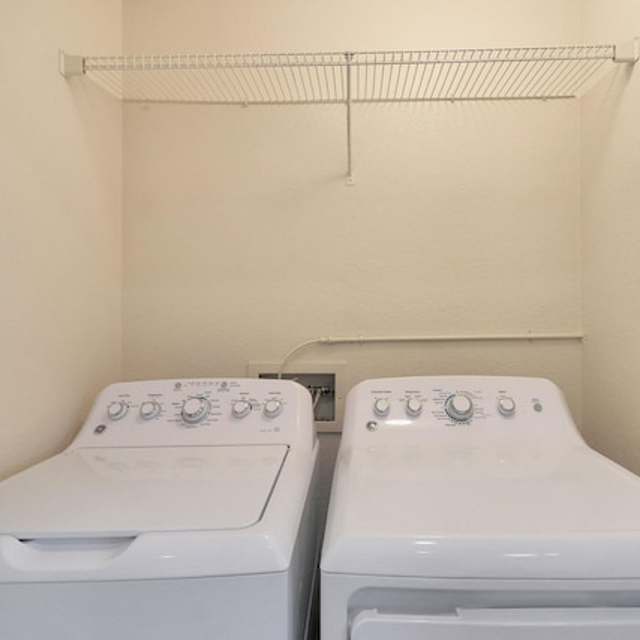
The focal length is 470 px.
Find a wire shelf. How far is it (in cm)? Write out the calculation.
Location: (351, 77)
Edges: (68, 77), (634, 59)
Span in pixels = sqrt((634 - 68)^2 + (77 - 59)^2) = 566 px
True span: about 148.0 cm
Depth = focal length * true span / span in pixels = 470 * 148.0 / 566 = 122.9 cm
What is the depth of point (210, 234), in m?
1.272
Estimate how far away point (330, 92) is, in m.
1.261
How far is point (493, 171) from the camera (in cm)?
126.5
